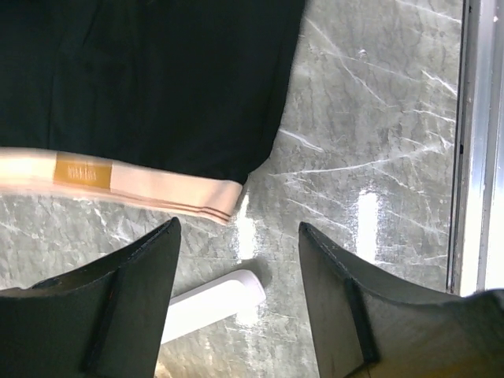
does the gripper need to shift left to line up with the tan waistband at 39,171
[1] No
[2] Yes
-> [2] Yes
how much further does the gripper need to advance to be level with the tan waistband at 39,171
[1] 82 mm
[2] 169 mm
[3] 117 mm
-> [3] 117 mm
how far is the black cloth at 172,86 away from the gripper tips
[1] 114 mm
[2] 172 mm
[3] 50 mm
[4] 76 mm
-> [2] 172 mm
